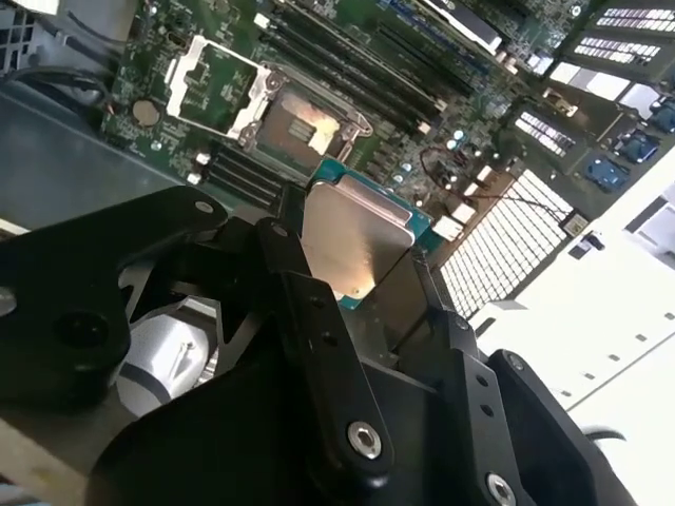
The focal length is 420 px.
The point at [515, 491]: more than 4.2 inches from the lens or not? No.
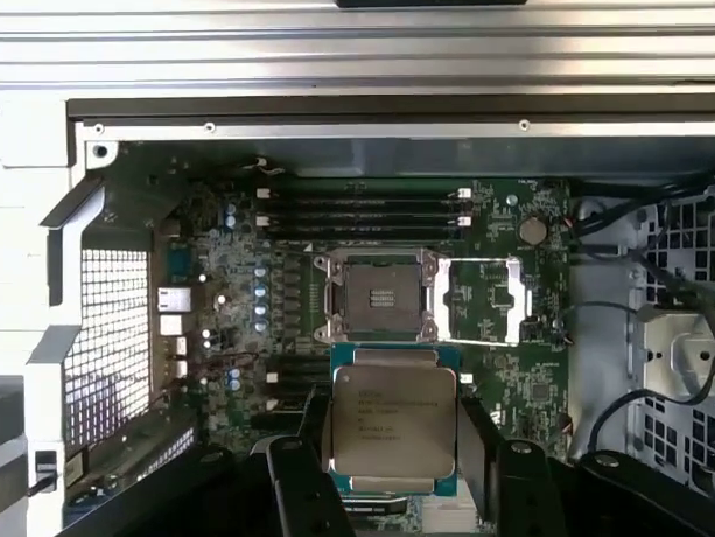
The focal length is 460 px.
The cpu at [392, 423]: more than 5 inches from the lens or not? Yes.
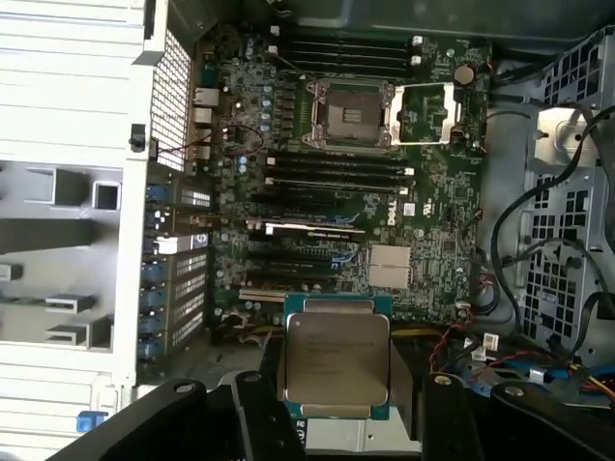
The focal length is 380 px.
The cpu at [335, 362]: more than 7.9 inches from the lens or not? No.
